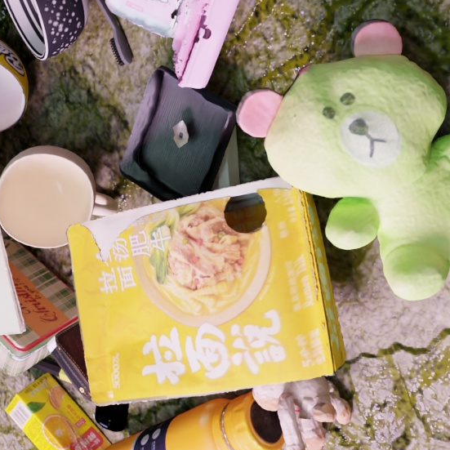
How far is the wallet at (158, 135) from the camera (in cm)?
68.0
